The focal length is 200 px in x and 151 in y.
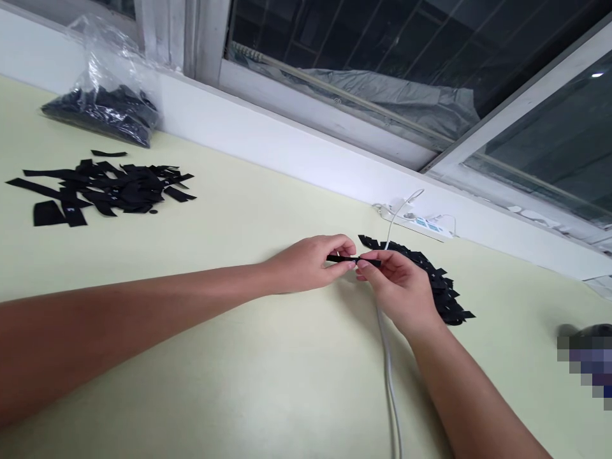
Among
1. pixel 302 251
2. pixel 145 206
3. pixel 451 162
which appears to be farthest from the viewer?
pixel 451 162

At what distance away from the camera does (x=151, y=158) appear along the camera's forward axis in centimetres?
38.2

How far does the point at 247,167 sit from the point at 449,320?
57.7 cm

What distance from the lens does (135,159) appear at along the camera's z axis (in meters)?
0.360

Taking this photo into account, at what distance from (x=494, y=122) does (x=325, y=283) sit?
1.969 feet

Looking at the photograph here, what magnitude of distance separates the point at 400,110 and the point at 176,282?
0.867m

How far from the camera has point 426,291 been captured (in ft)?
0.788

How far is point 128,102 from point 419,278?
635mm

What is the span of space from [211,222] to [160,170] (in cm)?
18.2

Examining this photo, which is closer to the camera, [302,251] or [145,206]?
[302,251]

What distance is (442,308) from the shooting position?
364 millimetres

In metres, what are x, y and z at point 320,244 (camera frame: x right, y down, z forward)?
(0.018, 0.024, 0.249)

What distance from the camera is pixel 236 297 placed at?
192 millimetres

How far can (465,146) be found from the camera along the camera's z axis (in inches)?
20.62

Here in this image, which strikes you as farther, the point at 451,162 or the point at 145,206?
the point at 451,162

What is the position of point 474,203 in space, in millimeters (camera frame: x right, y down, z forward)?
(535, -110, 664)

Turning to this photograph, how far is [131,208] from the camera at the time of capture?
10.83 inches

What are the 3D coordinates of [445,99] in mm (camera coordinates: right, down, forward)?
(414, -512, 611)

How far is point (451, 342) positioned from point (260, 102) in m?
0.704

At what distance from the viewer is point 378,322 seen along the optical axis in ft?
0.961

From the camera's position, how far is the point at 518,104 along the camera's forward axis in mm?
427

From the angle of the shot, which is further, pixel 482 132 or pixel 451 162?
pixel 451 162

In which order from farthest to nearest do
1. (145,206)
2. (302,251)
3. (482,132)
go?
(482,132), (145,206), (302,251)
